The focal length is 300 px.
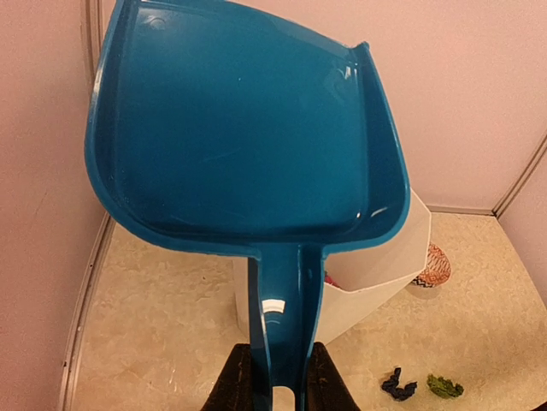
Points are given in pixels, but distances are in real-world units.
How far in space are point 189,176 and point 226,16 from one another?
71mm

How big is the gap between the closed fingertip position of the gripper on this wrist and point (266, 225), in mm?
45

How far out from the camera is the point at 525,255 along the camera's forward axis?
74.9 cm

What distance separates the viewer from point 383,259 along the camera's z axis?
367 mm

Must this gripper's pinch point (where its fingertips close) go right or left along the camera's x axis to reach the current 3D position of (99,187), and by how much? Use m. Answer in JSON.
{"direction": "left", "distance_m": 0.045}

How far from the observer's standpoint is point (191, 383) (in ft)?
1.28

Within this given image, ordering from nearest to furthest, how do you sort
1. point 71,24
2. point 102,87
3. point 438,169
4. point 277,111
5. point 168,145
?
point 102,87
point 168,145
point 277,111
point 71,24
point 438,169

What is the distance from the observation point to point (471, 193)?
2.614 feet

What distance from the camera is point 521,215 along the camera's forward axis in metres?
0.78

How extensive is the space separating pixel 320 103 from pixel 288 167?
36 millimetres

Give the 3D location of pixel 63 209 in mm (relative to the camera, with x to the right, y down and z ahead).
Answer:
(-346, 5, 413)

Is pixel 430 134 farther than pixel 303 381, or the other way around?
pixel 430 134

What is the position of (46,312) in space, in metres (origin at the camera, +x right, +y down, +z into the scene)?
(-0.348, 0.162, 0.350)

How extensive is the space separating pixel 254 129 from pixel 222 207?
3.2 centimetres

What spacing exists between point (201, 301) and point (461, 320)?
540mm

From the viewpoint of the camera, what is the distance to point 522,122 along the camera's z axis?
0.62 metres

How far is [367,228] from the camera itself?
11.5 centimetres

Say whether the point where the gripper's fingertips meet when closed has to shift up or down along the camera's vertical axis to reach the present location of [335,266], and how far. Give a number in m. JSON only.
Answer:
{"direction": "down", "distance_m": 0.048}

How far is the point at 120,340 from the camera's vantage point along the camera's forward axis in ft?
1.35

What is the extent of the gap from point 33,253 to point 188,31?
0.40 meters

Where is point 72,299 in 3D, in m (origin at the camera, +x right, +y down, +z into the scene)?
(-0.361, 0.166, 0.438)

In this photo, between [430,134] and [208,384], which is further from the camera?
[430,134]

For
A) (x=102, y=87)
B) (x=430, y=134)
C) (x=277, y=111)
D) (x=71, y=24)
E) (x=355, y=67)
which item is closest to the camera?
(x=102, y=87)

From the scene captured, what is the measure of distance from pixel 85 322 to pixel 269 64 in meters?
0.52

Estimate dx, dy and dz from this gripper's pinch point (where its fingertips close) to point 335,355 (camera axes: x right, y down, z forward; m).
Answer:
(0.101, 0.200, 0.364)

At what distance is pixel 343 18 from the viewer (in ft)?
1.45

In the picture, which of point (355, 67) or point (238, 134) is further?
point (355, 67)
